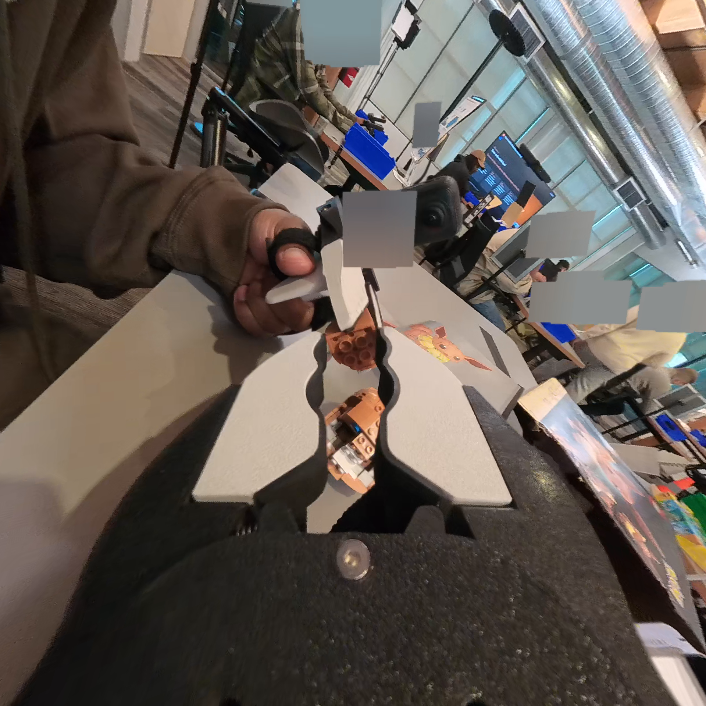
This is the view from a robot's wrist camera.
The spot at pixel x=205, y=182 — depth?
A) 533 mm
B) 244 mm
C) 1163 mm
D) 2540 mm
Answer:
B) 244 mm
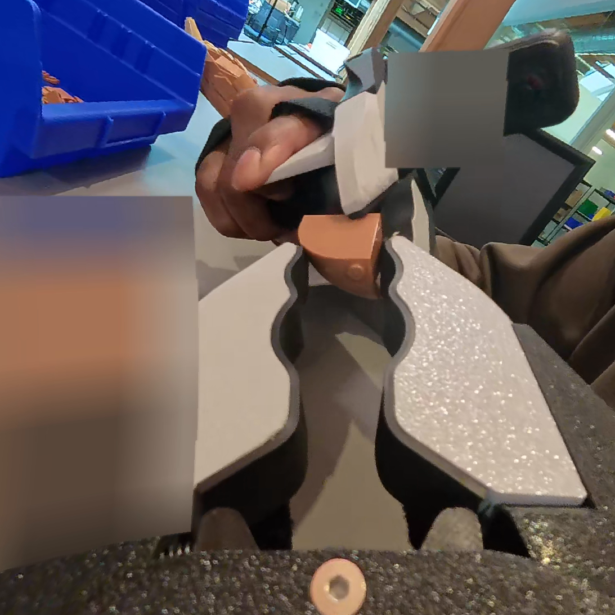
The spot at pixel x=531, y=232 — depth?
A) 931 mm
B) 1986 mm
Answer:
A) 931 mm
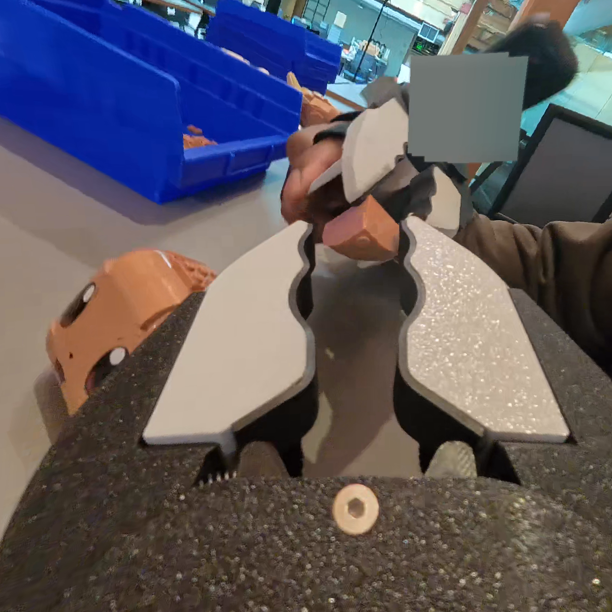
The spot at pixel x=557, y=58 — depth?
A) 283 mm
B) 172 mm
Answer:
B) 172 mm
